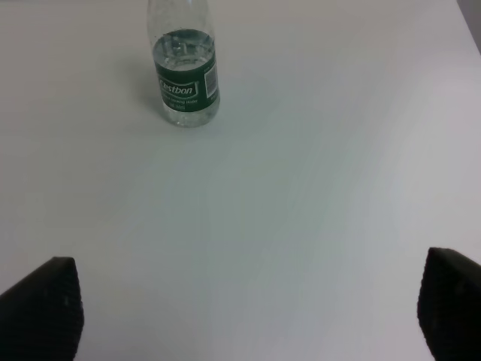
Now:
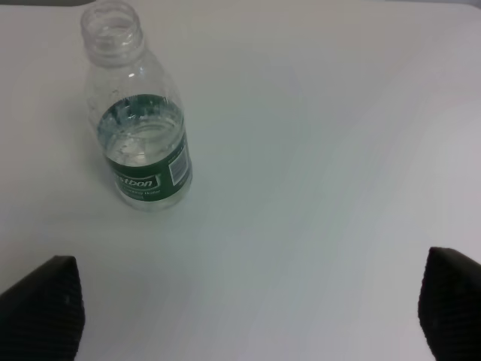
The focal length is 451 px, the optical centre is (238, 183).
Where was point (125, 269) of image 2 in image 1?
[171, 160]
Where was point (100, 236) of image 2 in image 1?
[151, 141]
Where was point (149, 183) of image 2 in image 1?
[190, 90]
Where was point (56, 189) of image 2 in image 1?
[117, 112]
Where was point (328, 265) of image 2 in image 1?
[326, 156]
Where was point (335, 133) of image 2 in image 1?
[330, 73]
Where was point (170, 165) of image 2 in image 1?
[205, 74]
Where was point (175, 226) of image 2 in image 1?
[208, 134]
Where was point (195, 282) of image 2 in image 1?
[224, 167]
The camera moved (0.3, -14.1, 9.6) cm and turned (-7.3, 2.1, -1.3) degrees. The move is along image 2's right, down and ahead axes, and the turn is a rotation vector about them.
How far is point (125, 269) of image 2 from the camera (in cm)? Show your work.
Same point in image 1: (171, 160)
Lens distortion: small
With the camera's turn undone = (171, 160) rotated by (7.3, -2.1, 1.3) degrees = (154, 100)
Parallax in y = 100 - 269 = -169 px
Pixels from centre = 100 - 183 = -83 px
Depth = (focal length · move down - pixels from centre · move ahead) / parallax = (451 · (-14.1) - (-83) · 9.6) / (-169) = (-6359.1 - (-796.8)) / (-169) = -5562.3 / (-169) = 32.9 cm
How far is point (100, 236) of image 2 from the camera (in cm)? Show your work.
Same point in image 1: (151, 141)
Lens distortion: small
With the camera's turn undone = (151, 141) rotated by (7.3, -2.1, 1.3) degrees = (133, 79)
Parallax in y = 79 - 236 = -157 px
Pixels from centre = 79 - 183 = -104 px
Depth = (focal length · move down - pixels from centre · move ahead) / parallax = (451 · (-14.1) - (-104) · 9.6) / (-157) = (-6359.1 - (-998.4)) / (-157) = -5360.7 / (-157) = 34.1 cm
